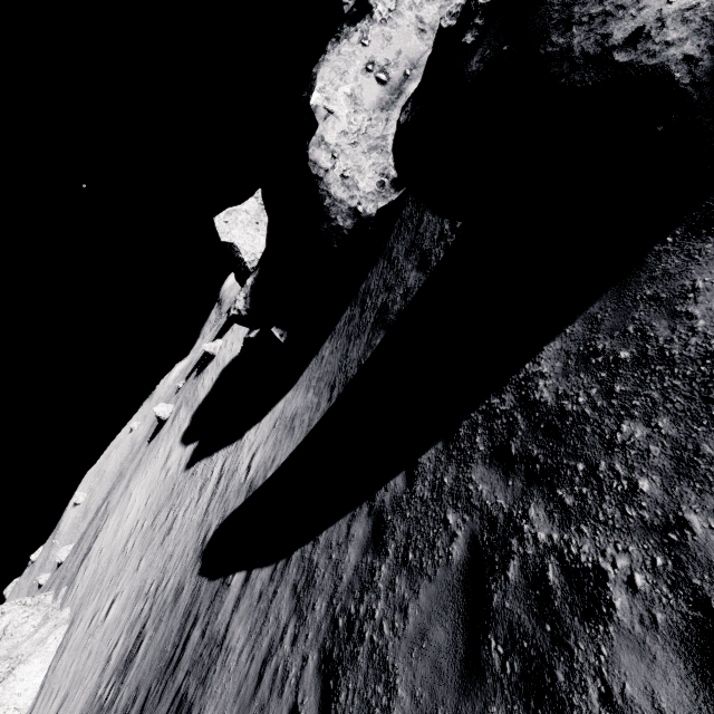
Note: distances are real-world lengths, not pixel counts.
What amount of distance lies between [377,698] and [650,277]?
5314 mm

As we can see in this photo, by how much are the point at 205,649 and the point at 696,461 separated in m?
12.7

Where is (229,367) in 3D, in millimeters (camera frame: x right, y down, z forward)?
(-12020, 997, 33594)

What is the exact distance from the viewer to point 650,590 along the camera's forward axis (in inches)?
91.9

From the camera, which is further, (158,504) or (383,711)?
(158,504)

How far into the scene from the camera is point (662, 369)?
9.68 feet

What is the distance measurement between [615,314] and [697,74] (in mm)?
2049

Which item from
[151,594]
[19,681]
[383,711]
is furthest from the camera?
[19,681]

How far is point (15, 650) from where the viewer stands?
93.4 ft

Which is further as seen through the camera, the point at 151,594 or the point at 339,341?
the point at 151,594

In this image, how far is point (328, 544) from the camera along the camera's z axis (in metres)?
7.17

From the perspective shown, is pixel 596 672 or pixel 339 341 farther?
pixel 339 341

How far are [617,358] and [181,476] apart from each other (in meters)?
30.4

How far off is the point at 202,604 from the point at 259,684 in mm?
7443

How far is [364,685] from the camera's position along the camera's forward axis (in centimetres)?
430

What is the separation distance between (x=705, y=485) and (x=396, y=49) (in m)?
16.9

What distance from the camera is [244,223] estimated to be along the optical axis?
1310 inches

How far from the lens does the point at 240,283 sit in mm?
36125

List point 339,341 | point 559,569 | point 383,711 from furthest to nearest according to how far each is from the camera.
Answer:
point 339,341
point 383,711
point 559,569

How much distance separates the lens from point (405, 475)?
590 centimetres

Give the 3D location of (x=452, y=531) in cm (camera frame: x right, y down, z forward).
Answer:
(114, 208, 426)

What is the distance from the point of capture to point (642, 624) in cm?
229

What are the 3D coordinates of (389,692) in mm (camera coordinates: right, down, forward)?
(357, 3635, 3871)
